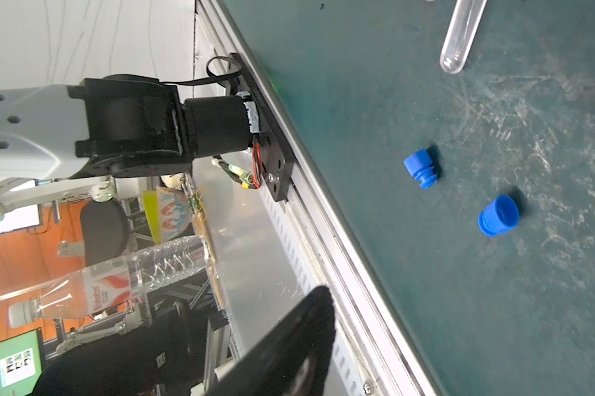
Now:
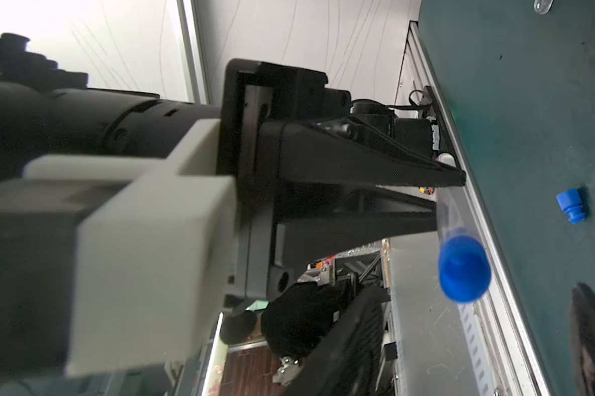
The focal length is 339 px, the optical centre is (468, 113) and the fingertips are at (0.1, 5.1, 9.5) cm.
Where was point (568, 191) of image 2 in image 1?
[416, 154]
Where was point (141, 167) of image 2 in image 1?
out of view
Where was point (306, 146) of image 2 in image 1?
out of view
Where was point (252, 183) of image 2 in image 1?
out of view
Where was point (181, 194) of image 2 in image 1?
out of view
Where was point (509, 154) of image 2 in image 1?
[348, 123]
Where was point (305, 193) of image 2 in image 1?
out of view
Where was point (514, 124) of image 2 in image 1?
[348, 86]
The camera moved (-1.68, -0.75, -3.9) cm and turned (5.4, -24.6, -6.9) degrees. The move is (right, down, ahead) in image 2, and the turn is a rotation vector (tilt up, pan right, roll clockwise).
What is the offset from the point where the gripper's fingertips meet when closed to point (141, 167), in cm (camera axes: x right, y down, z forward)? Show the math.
In image 1: out of view, so can't triangulate
Depth by eye ~ 9.2 cm
Right of the camera = (x - centre x) * depth / focal length = (141 - 468) * 9.2 / 339 = -8.9 cm
Down from the camera = (y - centre y) * depth / focal length = (167 - 113) * 9.2 / 339 = 1.5 cm
Offset = (right, down, depth) - fingertips = (-8.9, 1.5, 9.2) - (0.1, 5.1, 9.5) = (-9.0, -3.6, -0.3) cm
Between the fingers? no
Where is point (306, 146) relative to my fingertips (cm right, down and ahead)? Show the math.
In image 1: out of view, so can't triangulate
Depth by eye ~ 13.8 cm
Right of the camera = (x - centre x) * depth / focal length = (306 - 468) * 13.8 / 339 = -6.6 cm
Down from the camera = (y - centre y) * depth / focal length = (146 - 113) * 13.8 / 339 = 1.3 cm
Offset = (right, down, depth) - fingertips = (-6.6, 1.3, 13.8) - (0.1, 5.1, 9.5) = (-6.7, -3.8, 4.3) cm
Between the fingers? no
